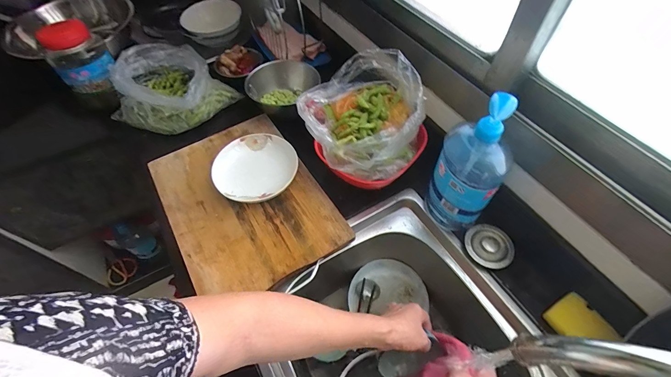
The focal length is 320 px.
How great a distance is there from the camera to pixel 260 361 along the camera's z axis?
372 mm

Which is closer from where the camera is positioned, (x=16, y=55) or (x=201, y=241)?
(x=201, y=241)

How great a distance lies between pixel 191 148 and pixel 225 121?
121mm

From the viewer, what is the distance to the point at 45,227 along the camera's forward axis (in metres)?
0.913

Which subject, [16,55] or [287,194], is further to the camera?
[16,55]

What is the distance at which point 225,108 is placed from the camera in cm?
80.8

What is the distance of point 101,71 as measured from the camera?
0.732m

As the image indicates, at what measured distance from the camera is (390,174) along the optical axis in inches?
22.91

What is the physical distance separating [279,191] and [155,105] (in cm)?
36.4

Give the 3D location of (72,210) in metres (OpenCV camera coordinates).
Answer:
(-0.767, 0.065, 0.922)

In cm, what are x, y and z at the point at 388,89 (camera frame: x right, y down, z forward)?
(10.7, -20.1, 64.2)

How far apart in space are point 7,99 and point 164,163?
28.32 inches

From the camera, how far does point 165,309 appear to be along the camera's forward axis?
0.912 feet

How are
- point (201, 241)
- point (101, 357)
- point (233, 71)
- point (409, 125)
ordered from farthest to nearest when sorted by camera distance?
1. point (233, 71)
2. point (201, 241)
3. point (409, 125)
4. point (101, 357)

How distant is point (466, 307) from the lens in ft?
2.166

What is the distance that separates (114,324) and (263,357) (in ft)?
0.621

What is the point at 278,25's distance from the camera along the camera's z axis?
0.768 metres

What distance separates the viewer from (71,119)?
1037mm

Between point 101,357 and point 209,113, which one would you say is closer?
point 101,357

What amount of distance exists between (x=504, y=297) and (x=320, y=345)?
0.349 metres

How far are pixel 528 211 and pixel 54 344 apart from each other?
63.3 centimetres

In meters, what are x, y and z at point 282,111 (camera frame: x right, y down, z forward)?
(-0.133, -0.191, 0.785)

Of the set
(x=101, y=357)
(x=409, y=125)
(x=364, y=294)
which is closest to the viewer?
(x=101, y=357)
